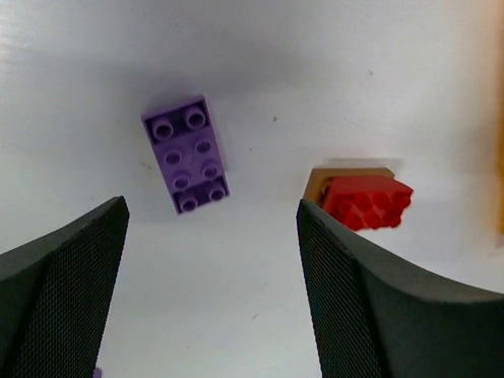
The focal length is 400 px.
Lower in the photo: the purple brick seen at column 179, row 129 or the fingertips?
The fingertips
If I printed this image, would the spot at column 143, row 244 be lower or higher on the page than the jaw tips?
Lower
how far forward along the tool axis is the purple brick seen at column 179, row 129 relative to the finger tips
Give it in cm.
Roughly 5 centimetres
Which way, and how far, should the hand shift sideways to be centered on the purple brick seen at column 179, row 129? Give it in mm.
Left by 17 millimetres
